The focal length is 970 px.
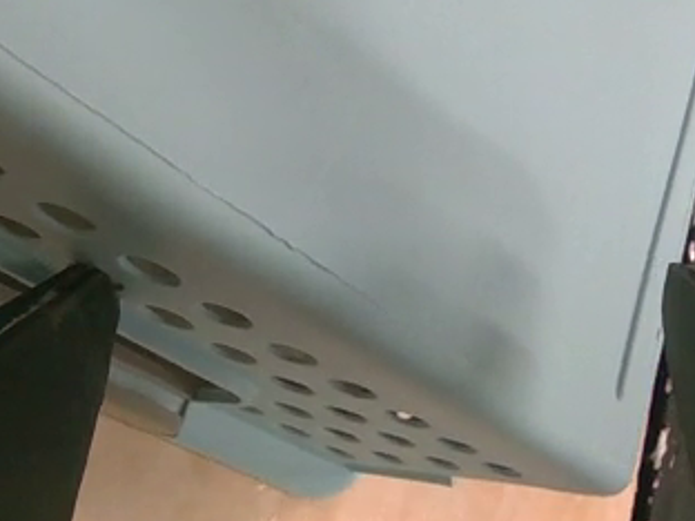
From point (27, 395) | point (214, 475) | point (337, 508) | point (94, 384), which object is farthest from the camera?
point (337, 508)

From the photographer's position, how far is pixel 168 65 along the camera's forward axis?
0.12 m

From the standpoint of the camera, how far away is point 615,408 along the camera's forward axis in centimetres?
17.7

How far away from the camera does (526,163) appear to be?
0.551 ft

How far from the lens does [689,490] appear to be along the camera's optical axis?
358 mm

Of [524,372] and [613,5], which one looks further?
[613,5]

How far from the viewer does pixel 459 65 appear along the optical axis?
0.16 metres

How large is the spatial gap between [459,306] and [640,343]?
4.5 centimetres

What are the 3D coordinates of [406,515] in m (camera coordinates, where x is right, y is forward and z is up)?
(0.016, 0.264, -0.067)

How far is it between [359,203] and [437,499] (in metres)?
0.15

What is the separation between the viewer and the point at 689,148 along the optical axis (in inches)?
7.78

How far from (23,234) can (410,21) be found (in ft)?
0.23

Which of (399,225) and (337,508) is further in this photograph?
(337,508)

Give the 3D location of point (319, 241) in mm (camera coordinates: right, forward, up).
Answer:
(-4, 140, 3)

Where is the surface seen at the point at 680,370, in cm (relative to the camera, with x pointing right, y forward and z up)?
(4.9, 14.0, -1.6)

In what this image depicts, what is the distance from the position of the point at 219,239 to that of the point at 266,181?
0.034 ft

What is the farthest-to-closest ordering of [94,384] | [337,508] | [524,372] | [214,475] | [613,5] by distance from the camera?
[337,508] → [214,475] → [613,5] → [524,372] → [94,384]

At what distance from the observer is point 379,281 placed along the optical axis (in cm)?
14.6

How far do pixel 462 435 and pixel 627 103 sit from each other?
0.07 meters

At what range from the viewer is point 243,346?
0.553 feet

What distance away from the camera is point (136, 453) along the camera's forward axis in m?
0.21

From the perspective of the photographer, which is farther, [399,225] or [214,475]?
[214,475]
